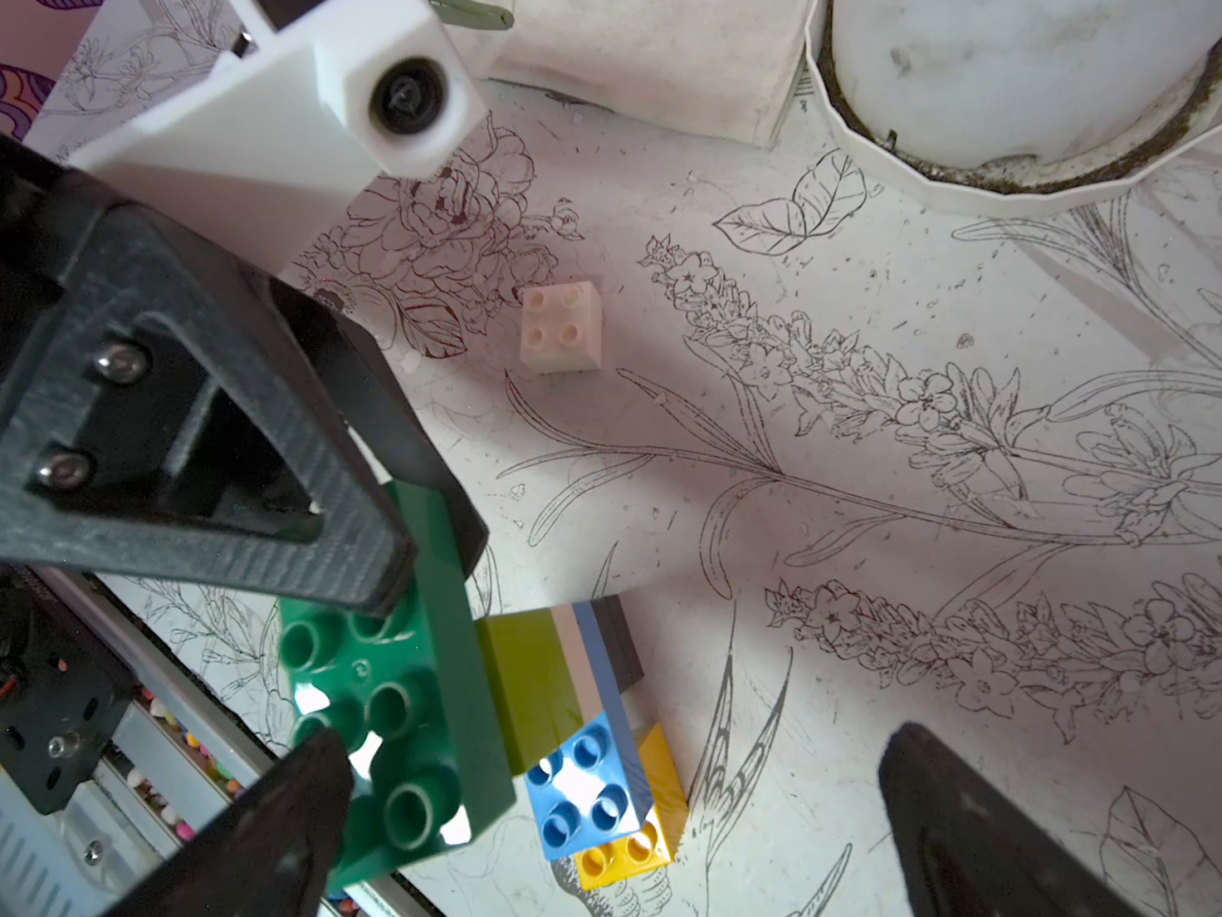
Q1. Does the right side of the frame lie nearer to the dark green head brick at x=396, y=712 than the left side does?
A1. no

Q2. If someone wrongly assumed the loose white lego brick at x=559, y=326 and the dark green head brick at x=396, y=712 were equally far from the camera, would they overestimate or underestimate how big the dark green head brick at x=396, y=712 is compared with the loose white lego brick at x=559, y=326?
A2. overestimate

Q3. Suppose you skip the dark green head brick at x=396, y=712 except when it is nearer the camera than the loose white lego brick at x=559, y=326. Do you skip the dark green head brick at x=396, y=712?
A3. no

